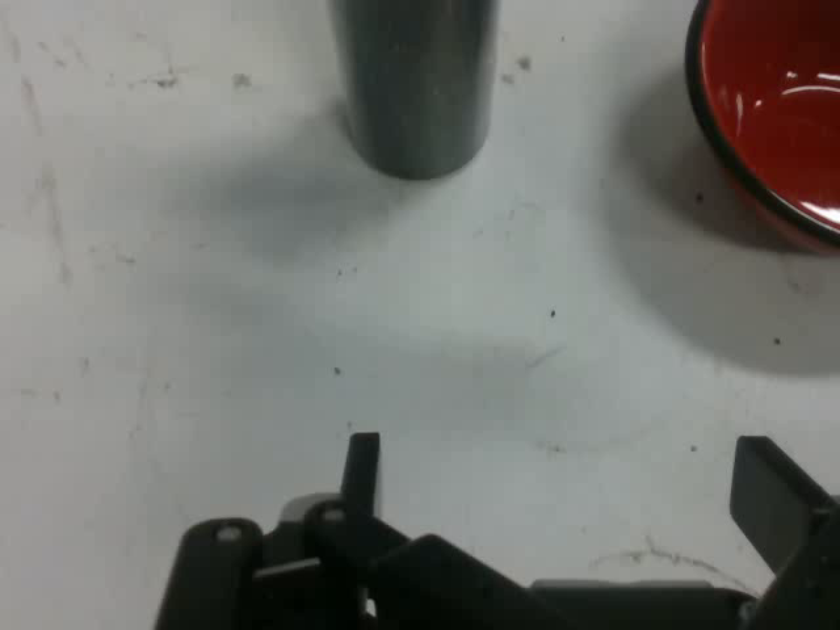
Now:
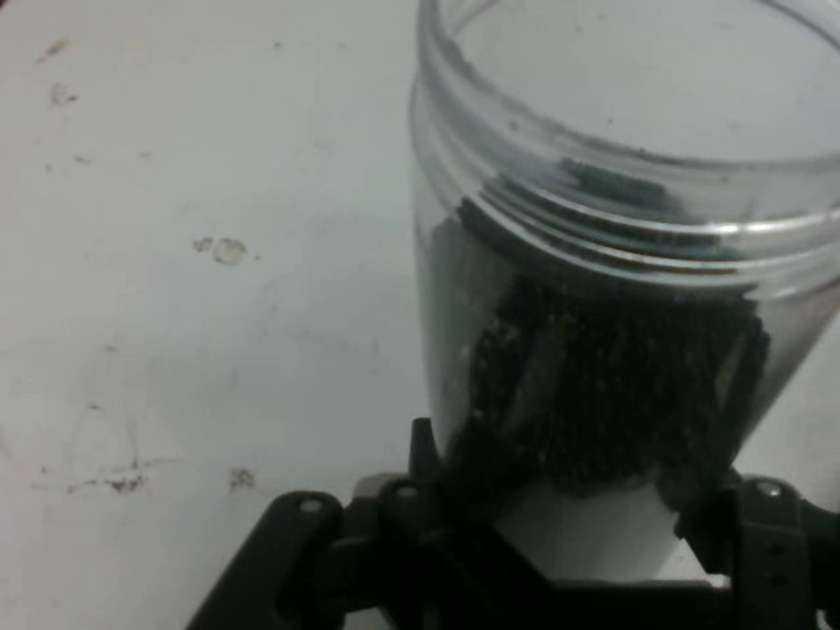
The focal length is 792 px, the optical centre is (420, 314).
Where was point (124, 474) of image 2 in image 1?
[164, 76]
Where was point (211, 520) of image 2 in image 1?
[223, 104]
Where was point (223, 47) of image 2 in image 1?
out of view
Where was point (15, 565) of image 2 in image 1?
[99, 127]
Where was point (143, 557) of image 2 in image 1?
[181, 123]
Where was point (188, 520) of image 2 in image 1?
[208, 104]
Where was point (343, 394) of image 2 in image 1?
[310, 30]
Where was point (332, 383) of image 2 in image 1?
[303, 23]
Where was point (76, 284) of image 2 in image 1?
out of view
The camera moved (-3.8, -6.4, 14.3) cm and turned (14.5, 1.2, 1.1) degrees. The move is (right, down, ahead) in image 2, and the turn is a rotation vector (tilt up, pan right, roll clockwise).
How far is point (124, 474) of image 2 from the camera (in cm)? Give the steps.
Match in image 1: (164, 76)
Lens distortion: small
With the camera's turn undone = (164, 76) rotated by (-14.5, -1.2, -1.1) degrees = (154, 287)
Disparity in y = 287 - 474 = -187 px
Pixels from centre = 287 - 314 = -27 px
Depth = (focal length * move down - pixels from centre * move ahead) / disparity = (792 * (-6.4) - (-27) * 14.3) / (-187) = (-5068.8 - (-386.1)) / (-187) = -4682.7 / (-187) = 25.0 cm
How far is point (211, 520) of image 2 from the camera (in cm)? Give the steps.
Match in image 1: (223, 104)
Lens distortion: small
With the camera's turn undone = (223, 104) rotated by (-14.5, -1.2, -1.1) degrees = (210, 312)
Disparity in y = 312 - 520 = -208 px
Pixels from centre = 312 - 314 = -2 px
Depth = (focal length * move down - pixels from centre * move ahead) / disparity = (792 * (-6.4) - (-2) * 14.3) / (-208) = (-5068.8 - (-28.6)) / (-208) = -5040.2 / (-208) = 24.2 cm
